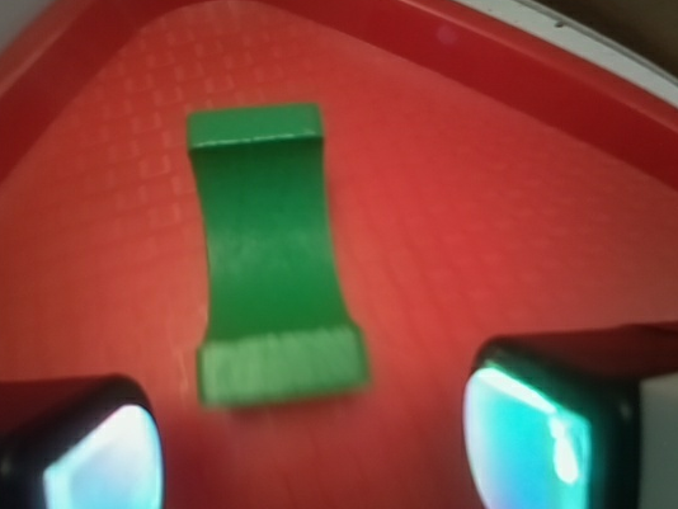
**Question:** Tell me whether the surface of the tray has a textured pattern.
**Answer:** Yes, it does.

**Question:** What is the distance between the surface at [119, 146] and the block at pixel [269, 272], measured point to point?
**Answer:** ~0.068 meters

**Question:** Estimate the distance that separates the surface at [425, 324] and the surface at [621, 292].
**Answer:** ~0.059 meters

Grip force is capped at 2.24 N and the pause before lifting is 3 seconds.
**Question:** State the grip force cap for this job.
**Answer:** 2.24 N

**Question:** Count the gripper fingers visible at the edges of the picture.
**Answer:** There are two gripper fingers visible.

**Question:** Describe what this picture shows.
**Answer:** A green block with a curved, scooped-out middle lies on a red textured tray, with two dark gripper fingers with shiny bluish pads at the bottom corners.

